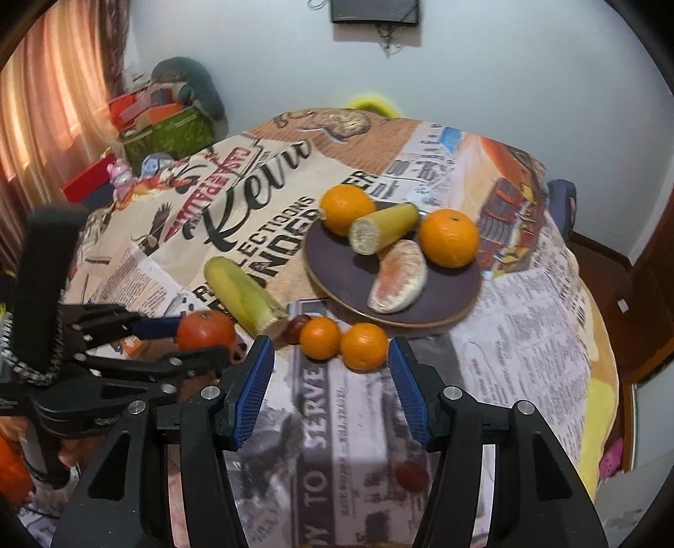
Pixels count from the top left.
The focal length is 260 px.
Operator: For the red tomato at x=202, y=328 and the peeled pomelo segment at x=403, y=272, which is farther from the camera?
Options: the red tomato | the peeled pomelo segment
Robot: the peeled pomelo segment
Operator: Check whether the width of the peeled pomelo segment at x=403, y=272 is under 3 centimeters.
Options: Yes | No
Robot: No
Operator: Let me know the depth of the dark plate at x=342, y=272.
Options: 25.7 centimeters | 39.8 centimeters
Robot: 25.7 centimeters
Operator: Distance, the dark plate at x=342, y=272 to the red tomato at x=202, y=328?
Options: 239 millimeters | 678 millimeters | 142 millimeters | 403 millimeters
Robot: 142 millimeters
